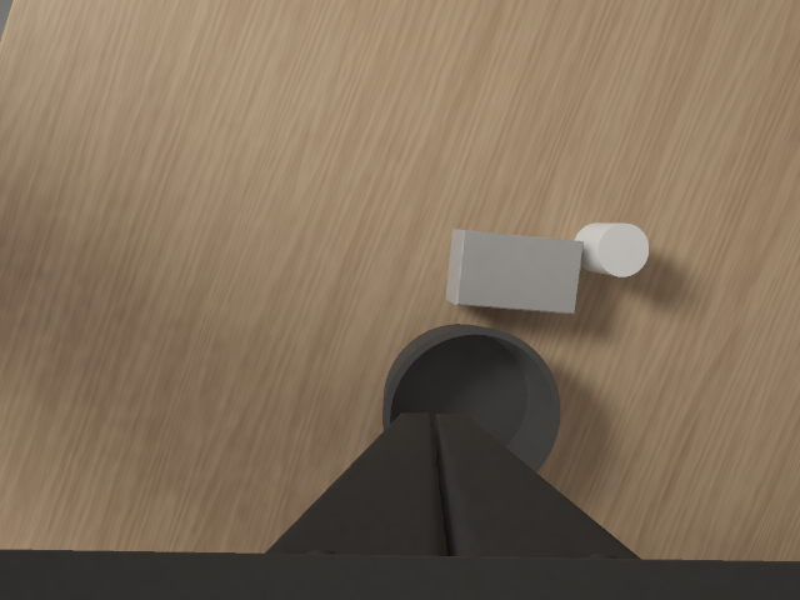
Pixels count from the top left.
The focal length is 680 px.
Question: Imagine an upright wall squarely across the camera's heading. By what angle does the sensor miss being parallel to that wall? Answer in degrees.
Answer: roughly 80 deg

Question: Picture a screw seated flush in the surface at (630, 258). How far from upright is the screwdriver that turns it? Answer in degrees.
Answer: roughly 0 deg

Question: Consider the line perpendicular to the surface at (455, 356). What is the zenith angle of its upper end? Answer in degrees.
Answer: roughly 0 deg

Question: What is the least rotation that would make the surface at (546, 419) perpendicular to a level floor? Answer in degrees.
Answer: roughly 7 deg

